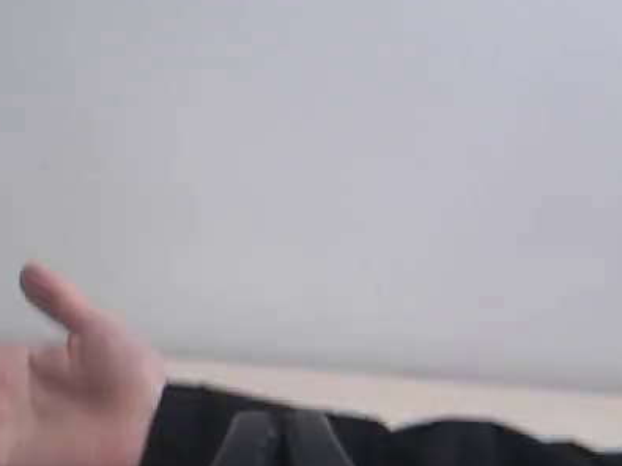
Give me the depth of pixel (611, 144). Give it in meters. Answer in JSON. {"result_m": 0.655}
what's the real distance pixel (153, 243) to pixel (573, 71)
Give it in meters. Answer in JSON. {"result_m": 0.374}
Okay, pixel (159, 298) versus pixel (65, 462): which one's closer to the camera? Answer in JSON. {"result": "pixel (65, 462)"}
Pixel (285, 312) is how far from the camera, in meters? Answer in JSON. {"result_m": 0.698}
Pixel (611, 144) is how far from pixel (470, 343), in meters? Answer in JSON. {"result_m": 0.210}
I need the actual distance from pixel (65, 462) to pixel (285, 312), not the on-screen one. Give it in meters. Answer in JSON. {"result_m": 0.388}
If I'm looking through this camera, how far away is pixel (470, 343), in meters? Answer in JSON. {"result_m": 0.713}
